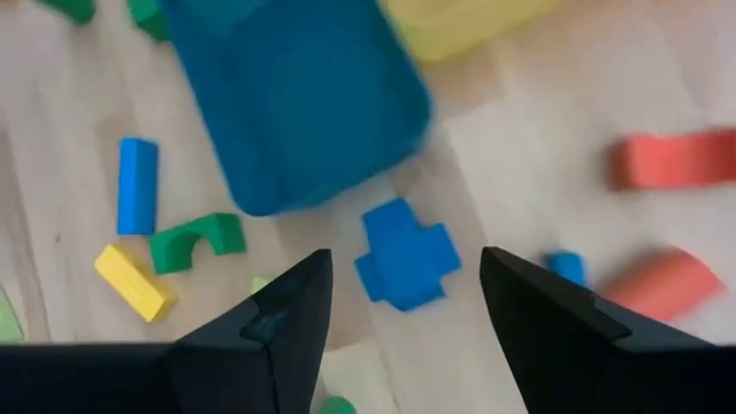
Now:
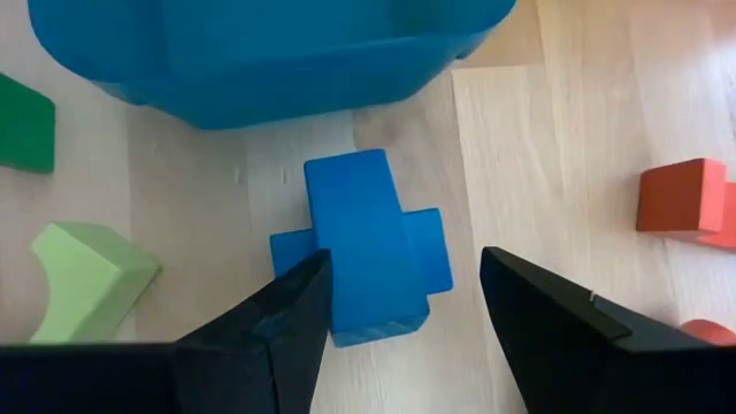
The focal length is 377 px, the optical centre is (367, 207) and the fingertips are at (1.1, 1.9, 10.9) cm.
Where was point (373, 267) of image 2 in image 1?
[402, 268]
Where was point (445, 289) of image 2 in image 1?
[454, 268]
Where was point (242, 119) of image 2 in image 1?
[325, 199]
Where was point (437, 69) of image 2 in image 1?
[420, 138]
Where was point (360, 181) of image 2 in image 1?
[393, 220]
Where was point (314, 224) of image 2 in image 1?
[372, 250]
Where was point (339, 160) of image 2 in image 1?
[381, 210]
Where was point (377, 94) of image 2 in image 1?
[394, 160]
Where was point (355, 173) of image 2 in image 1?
[390, 216]
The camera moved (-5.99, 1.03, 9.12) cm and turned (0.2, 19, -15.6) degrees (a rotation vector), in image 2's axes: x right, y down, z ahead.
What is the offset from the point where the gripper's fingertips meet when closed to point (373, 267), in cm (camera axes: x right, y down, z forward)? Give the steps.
In image 1: (402, 268)
Lens distortion: small
With the camera's turn undone = (402, 268) rotated by (-0.2, -19, 15.6) degrees = (258, 261)
Parallax in x = 258 - 373 = -115 px
Pixels from centre = 258 - 367 = -109 px
Depth = (focal length · move right - pixels from centre · move ahead) / parallax = (377 · (-5.99) - (-109) · 9.12) / (-115) = (-2258.23 - (-994.08)) / (-115) = -1264.15 / (-115) = 11.0 cm
Right of the camera = (x - centre x) · depth / focal length = (373 - 367) · 11.0 / 377 = 0.2 cm
Down from the camera = (y - centre y) · depth / focal length = (267 - 207) · 11.0 / 377 = 1.8 cm
Offset = (right, down, depth) - fingertips = (0.2, 1.8, 11.0) - (1.1, 1.9, 10.9) = (-0.9, -0.1, 0.1) cm
Is that point where the fingertips would close? yes
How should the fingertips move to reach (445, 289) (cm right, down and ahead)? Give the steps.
In image 1: (454, 268)
Lens distortion: small
With the camera's turn undone = (454, 268) rotated by (-0.2, -19, 15.6) degrees = (309, 273)
Parallax in x = 309 - 445 = -136 px
Pixels from centre = 309 - 367 = -58 px
Depth = (focal length · move right - pixels from centre · move ahead) / parallax = (377 · (-5.99) - (-58) · 9.12) / (-136) = (-2258.23 - (-528.96)) / (-136) = -1729.27 / (-136) = 12.7 cm
Right of the camera = (x - centre x) · depth / focal length = (445 - 367) · 12.7 / 377 = 2.6 cm
Down from the camera = (y - centre y) · depth / focal length = (289 - 207) · 12.7 / 377 = 2.8 cm
Offset = (right, down, depth) - fingertips = (2.6, 2.8, 12.7) - (1.1, 1.9, 10.9) = (1.5, 0.9, 1.8) cm
Is that point where the fingertips would close? maybe
